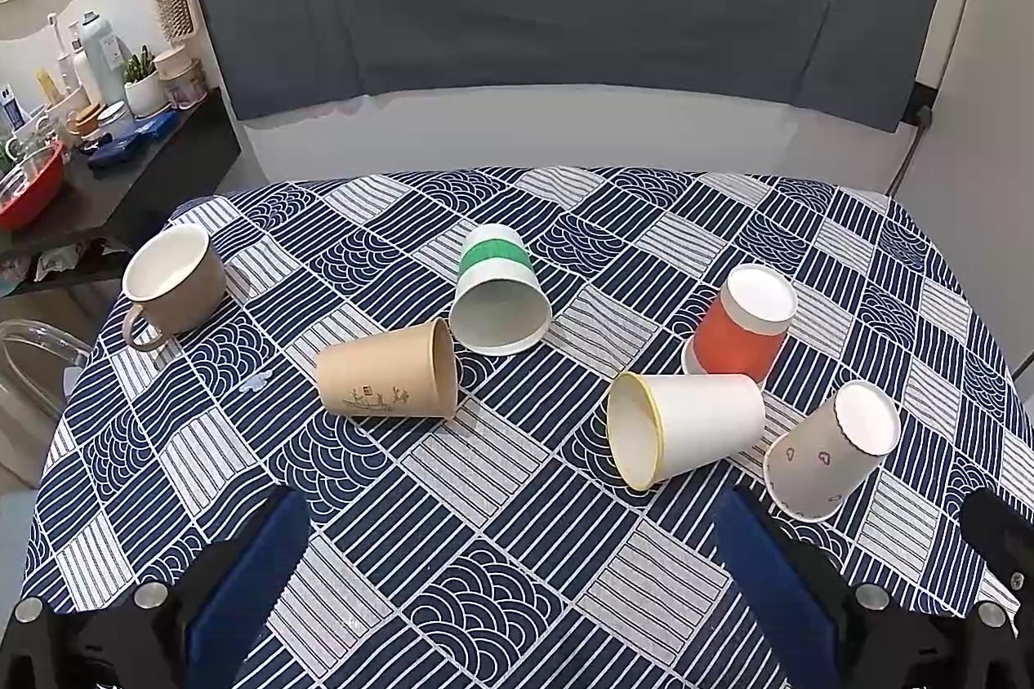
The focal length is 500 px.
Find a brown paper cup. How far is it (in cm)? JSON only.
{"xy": [398, 372], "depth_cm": 30.6}
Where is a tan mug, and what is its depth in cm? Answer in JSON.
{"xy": [190, 284], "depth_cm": 36.3}
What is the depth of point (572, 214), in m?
0.48
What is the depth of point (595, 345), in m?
0.38
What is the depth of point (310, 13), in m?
0.54
